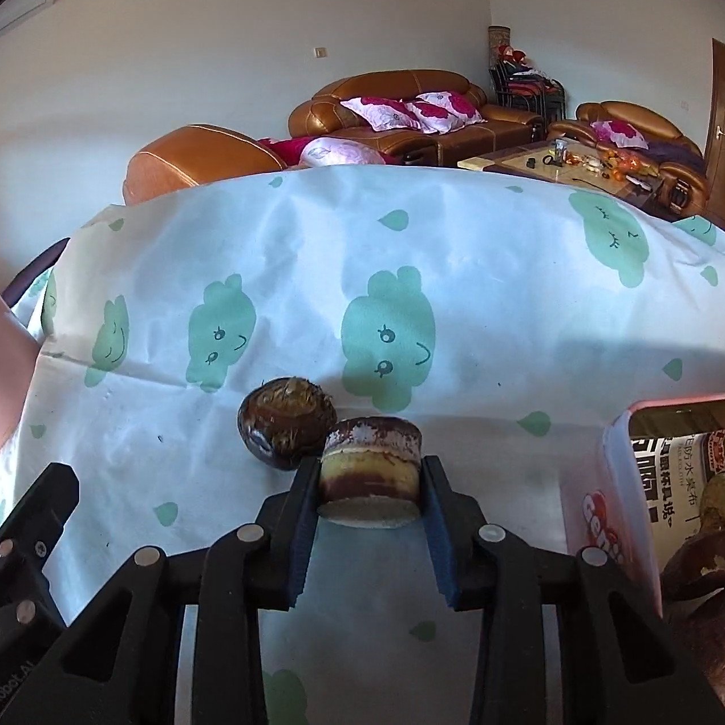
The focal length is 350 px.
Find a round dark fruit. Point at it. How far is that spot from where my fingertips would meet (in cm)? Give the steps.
Where the fingertips would meet: at (370, 473), depth ≈ 12.9 cm
Round dark fruit: at (285, 422), depth ≈ 12.7 cm
Forward = object depth − fingertip depth = 12.7 − 12.9 = -0.2 cm
Right of the fingertips ≈ -3.1 cm
Down from the fingertips ≈ -1.9 cm
Distance = √(forward² + right² + down²) = √((-0.2)² + (-3.1)² + (-1.9)²) = 3.6 cm
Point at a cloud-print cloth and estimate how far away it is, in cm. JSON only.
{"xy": [477, 268], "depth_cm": 14.7}
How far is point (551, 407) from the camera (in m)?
0.135
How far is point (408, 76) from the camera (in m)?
2.040
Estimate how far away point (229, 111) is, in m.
1.638
